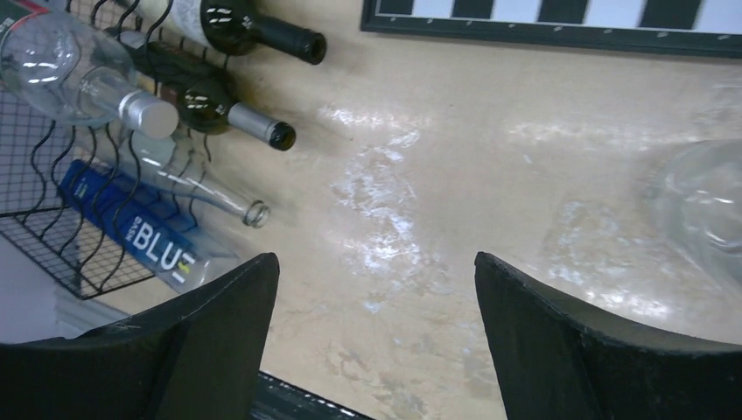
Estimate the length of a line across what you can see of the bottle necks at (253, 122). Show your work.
Physical size ≈ 7.5 cm
Opposite edges: (229, 110), (294, 142)
Apparent size = √((294 − 229)² + (142 − 110)²) = 72 px
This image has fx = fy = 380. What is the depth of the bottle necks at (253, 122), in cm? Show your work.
Depth = focal length × physical size ÷ apparent size = 380 × 7.5 ÷ 72 = 39.6 cm
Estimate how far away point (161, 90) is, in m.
0.391
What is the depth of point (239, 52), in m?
0.392
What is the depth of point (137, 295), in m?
0.598
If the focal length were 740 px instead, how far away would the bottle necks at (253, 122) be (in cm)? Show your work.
Depth = focal length × physical size ÷ apparent size = 740 × 7.5 ÷ 72 = 77.1 cm
